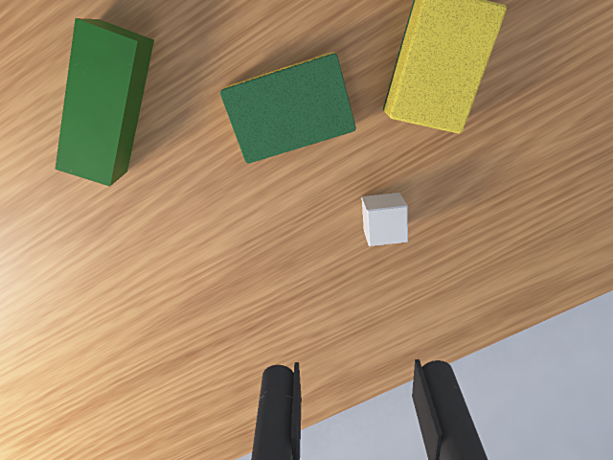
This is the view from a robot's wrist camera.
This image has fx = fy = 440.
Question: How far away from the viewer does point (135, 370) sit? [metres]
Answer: The camera is 0.552 metres from point (135, 370).

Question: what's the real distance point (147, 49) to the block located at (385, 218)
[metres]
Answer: Somewhere around 0.264 metres.

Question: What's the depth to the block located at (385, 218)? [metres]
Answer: The block located at (385, 218) sits about 0.430 metres away.

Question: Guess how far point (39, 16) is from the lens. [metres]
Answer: 0.388 metres from the camera.

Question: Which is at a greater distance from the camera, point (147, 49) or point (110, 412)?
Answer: Point (110, 412) sits farther back.

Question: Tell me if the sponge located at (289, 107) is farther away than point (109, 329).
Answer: no

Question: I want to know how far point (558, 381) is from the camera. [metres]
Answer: Around 1.373 metres.

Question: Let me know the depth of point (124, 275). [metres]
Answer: Roughly 0.496 metres from the viewpoint.

